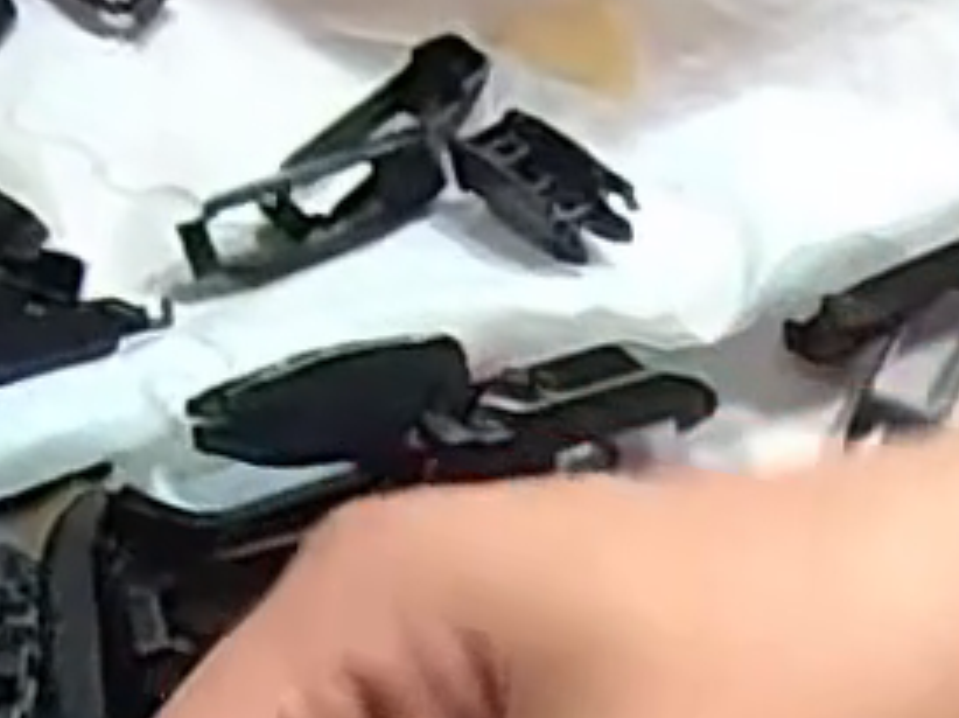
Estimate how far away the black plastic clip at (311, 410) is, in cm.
35.1
